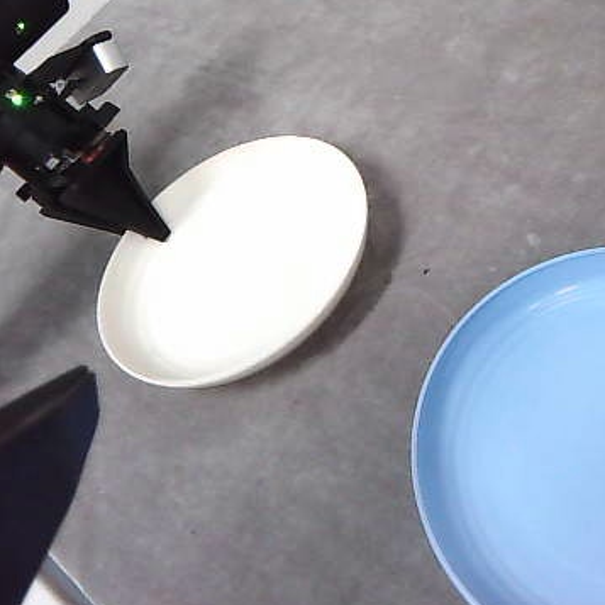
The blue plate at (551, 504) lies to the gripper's right.
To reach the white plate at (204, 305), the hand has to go left.
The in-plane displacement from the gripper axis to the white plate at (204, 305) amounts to 11.5 cm left and 17.2 cm down.
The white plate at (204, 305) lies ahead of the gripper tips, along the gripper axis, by 34.3 cm.
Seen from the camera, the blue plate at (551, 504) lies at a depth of 35.7 cm.
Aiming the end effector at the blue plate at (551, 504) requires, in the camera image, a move down.
